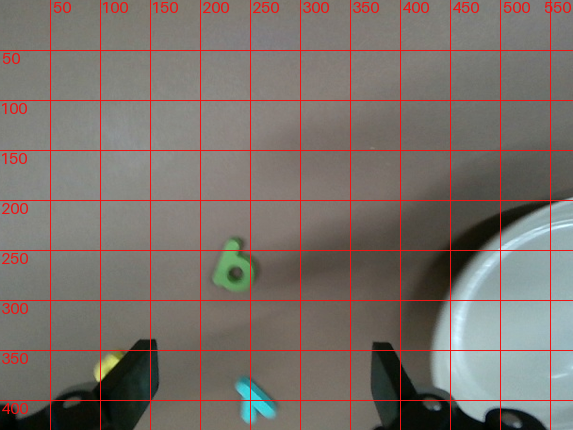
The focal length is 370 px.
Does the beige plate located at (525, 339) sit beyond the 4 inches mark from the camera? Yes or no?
yes
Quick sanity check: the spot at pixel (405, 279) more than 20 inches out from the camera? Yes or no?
no
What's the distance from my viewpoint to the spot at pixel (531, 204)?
8.9 inches
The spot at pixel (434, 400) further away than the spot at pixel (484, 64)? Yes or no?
no
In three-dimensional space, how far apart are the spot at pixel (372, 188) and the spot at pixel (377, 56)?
3.1 inches
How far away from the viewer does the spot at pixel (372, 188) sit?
9.0 inches
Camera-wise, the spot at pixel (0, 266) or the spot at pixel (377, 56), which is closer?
the spot at pixel (377, 56)
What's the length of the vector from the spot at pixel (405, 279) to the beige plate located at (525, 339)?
3.6 inches
